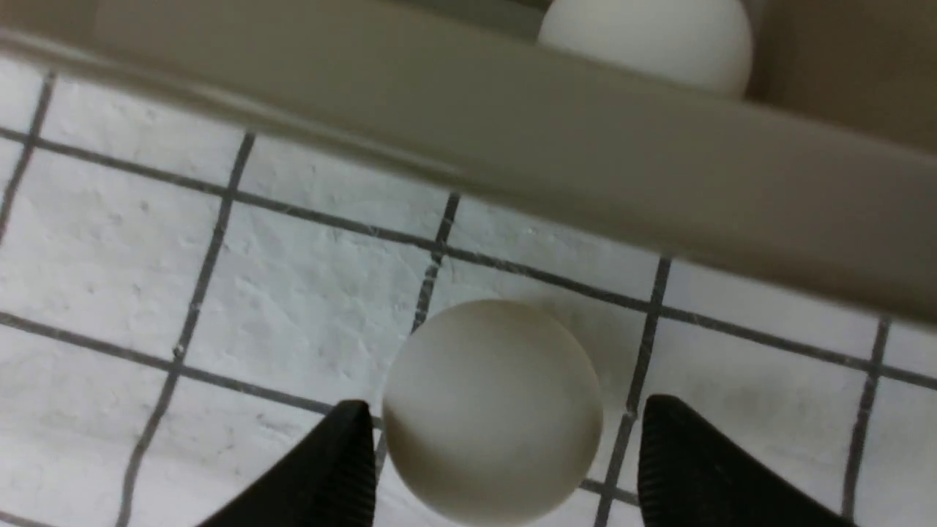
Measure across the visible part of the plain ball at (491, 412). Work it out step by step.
Physical size: about 3.8 cm
Edge pixels: (383, 412), (602, 412)
Size in the image = 602 - 383 = 219 px
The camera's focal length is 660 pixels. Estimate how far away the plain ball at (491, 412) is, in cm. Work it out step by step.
Distance from the camera = focal length * physical size / size in the image = 660 * 3.8 / 219 = 11.5 cm
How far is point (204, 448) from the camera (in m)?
0.142
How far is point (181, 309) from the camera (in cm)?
14.7
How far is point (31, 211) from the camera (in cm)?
15.0
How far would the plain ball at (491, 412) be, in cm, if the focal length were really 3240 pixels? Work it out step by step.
Distance from the camera = focal length * physical size / size in the image = 3240 * 3.8 / 219 = 56.2 cm
